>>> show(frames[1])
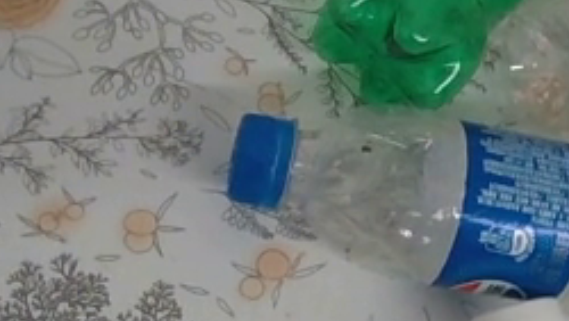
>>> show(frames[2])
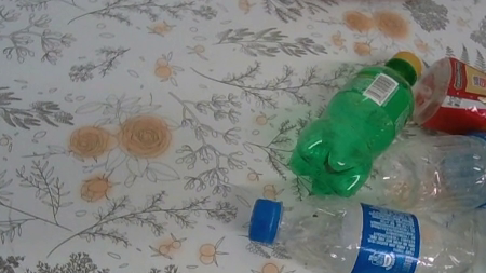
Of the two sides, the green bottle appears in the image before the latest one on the right.
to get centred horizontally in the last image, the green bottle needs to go left.
